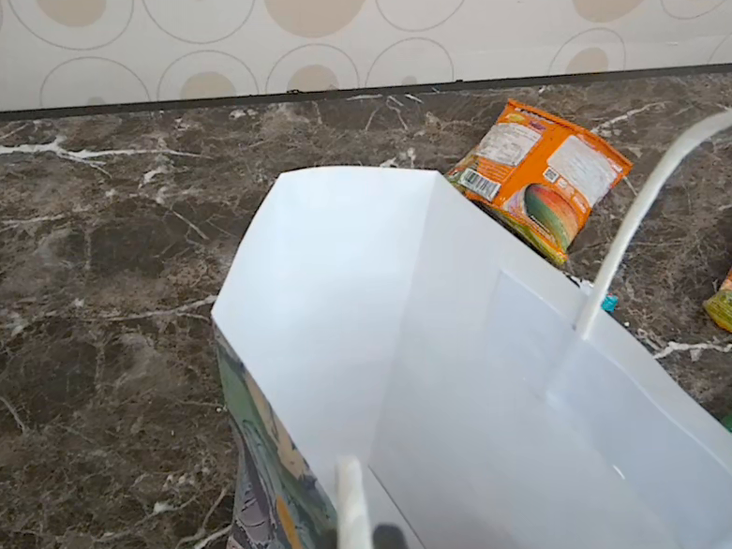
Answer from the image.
If I drew a straight line from the spot at pixel (35, 502) to the spot at pixel (405, 135), how long would it be in cm? Answer: 42 centimetres
If I drew a straight line from the spot at pixel (490, 333) to the spot at pixel (42, 244), how long would it be in cm? Answer: 40 centimetres
If I drew a straight line from the spot at pixel (90, 180) to the spot at pixel (377, 214), how long would it be in cm? Answer: 39 centimetres
Roughly how much farther back than the spot at pixel (42, 244) is the spot at pixel (355, 51) in cm? Answer: 15 centimetres
I'd like the distance from the camera to the spot at pixel (35, 502). Use cm. Answer: 41 centimetres
Estimate how far from the lens the spot at pixel (90, 180) is. Use cm. Answer: 55 centimetres
